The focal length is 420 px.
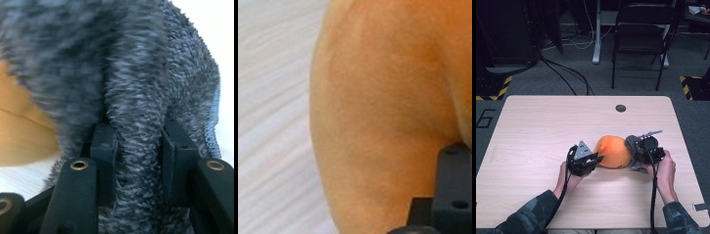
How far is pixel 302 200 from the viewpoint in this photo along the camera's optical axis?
19.3cm

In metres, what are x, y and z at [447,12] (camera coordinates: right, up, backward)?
(0.021, 0.024, -0.097)

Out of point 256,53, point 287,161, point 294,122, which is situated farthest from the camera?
point 256,53

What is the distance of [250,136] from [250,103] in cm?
2.6

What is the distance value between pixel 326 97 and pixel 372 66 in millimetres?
14

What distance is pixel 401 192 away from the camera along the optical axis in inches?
4.18

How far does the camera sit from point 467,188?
0.257 feet

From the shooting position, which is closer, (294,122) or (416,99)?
(416,99)

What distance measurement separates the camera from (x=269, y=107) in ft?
0.80

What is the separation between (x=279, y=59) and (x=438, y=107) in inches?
7.86

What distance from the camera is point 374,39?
4.37 inches

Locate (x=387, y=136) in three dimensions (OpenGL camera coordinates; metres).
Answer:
(0.008, -0.005, -0.101)

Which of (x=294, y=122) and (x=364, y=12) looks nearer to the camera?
(x=364, y=12)

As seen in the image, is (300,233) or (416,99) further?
(300,233)

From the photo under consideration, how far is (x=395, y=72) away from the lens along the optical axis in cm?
11.0

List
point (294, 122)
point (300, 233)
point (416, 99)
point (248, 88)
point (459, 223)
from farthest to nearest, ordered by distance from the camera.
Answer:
1. point (248, 88)
2. point (294, 122)
3. point (300, 233)
4. point (416, 99)
5. point (459, 223)

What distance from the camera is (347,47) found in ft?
0.34

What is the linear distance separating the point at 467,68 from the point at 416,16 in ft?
0.06

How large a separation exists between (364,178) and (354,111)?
0.063 feet

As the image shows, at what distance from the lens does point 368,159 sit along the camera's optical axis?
10.8 centimetres

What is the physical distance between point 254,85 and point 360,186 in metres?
0.16

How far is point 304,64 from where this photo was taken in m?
0.27

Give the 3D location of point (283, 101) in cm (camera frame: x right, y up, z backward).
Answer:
(-3.7, 0.8, -24.7)
